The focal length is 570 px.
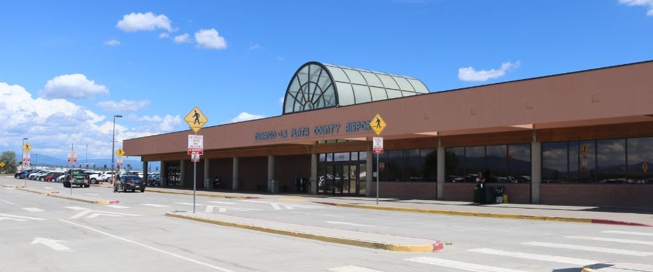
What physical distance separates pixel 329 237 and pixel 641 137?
16.0 m

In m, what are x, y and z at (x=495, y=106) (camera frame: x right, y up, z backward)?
(7.46, 1.31, -24.95)

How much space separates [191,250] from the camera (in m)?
12.0

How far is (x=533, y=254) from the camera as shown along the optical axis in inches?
440

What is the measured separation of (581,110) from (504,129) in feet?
16.4

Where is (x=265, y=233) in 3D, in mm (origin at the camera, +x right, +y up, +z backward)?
(-1676, -2680, -15555)

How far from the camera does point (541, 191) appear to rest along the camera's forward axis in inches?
1025

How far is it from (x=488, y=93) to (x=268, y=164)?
2386 centimetres

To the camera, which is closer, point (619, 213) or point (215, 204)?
point (619, 213)

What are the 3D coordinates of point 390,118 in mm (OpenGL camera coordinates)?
(3405, 960, -30297)

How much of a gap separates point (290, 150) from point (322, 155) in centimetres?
389

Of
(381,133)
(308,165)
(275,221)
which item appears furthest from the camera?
(308,165)

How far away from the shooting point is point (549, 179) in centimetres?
2592

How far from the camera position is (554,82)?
23.0m

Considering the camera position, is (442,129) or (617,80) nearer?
(617,80)

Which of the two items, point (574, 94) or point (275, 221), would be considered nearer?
point (275, 221)

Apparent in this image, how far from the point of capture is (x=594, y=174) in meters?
24.3

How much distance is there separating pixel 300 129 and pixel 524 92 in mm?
16915

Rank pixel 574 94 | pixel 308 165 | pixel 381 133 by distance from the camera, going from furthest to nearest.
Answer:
pixel 308 165 → pixel 381 133 → pixel 574 94

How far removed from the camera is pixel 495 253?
37.2ft

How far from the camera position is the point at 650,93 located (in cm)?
2006

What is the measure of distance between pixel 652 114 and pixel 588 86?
97.5 inches

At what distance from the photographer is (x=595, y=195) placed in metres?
24.1
